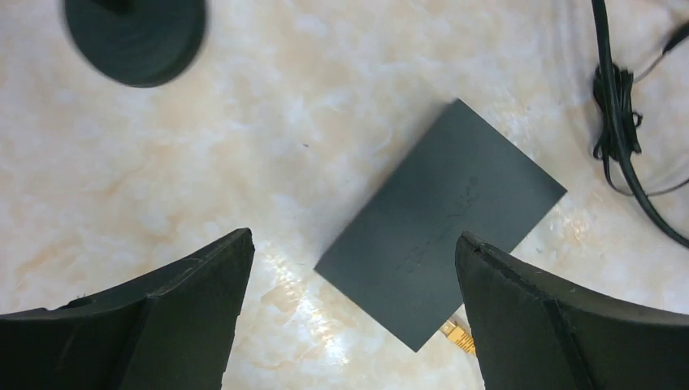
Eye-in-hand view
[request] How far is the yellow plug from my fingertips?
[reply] 7.0 inches
